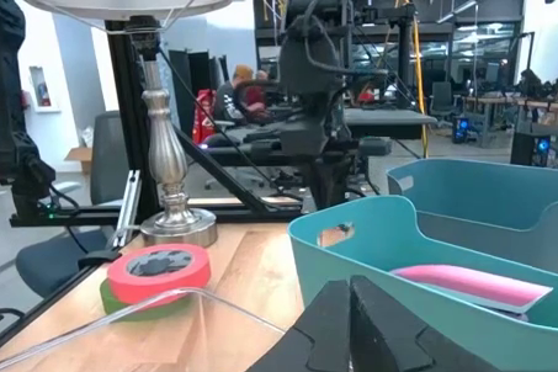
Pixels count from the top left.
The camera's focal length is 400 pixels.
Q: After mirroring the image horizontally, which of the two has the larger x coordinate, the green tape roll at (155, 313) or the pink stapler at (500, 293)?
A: the green tape roll
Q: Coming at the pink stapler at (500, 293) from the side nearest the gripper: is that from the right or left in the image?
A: left
